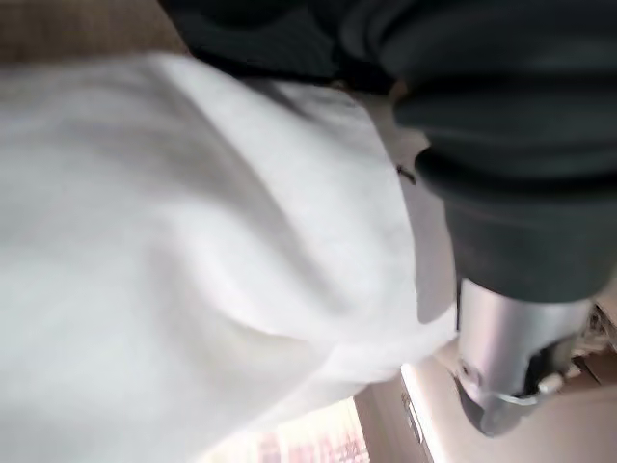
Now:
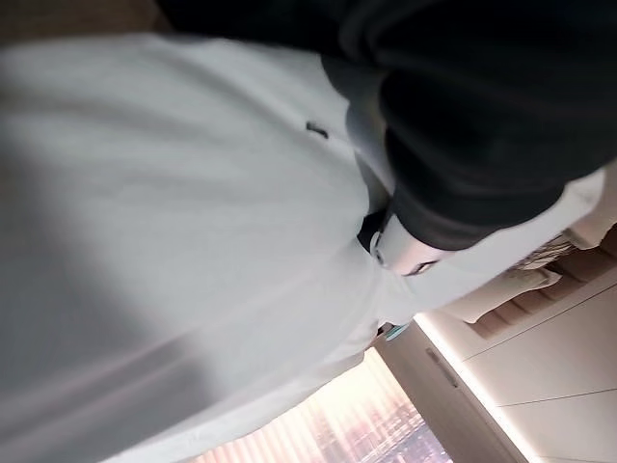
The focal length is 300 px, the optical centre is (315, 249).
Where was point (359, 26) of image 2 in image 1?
on the gripper
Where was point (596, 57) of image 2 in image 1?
on the gripper
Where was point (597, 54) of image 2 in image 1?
on the gripper
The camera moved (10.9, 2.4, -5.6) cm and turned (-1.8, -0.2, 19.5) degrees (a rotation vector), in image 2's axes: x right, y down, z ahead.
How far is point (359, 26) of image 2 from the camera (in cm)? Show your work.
Same point in image 1: it moves with the camera, so can't triangulate
Depth by eye ~ 8.0 cm
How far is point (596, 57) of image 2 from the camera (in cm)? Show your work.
Same point in image 1: it moves with the camera, so can't triangulate
Depth by eye ~ 7.2 cm
